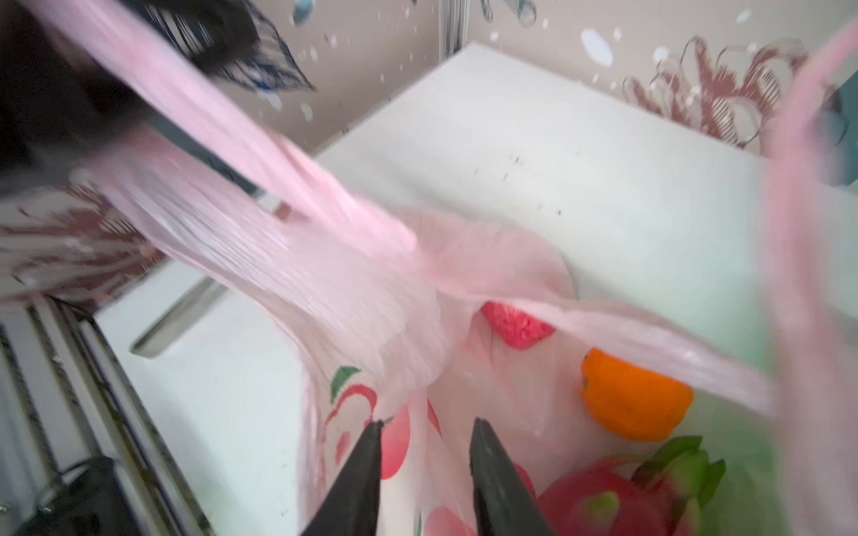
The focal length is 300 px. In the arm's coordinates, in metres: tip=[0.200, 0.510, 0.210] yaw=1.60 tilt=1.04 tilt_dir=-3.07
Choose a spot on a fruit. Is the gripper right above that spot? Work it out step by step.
Fruit: at (639, 403)
Where the gripper would land: (439, 457)
Offset right in the image ≈ 0.151 m
Offset up in the image ≈ 0.030 m
Image right, in the arm's axes = (cos(yaw), sin(yaw)) = (cos(1.60), sin(1.60)) = (-0.029, 1.000)
Image up, in the arm's axes = (-sin(yaw), cos(yaw)) = (-1.000, -0.029)
Move = offset right × image right + offset up × image up = 0.151 × (-0.029, 1.000) + 0.030 × (-1.000, -0.029) = (-0.034, 0.150) m
Target = tip + move = (0.200, 0.510) + (-0.034, 0.150) = (0.166, 0.660) m
Distance to move = √((-0.034)² + 0.150²) = 0.154 m
Lined up (within 0.02 m)? 0.154 ≥ 0.02, so no
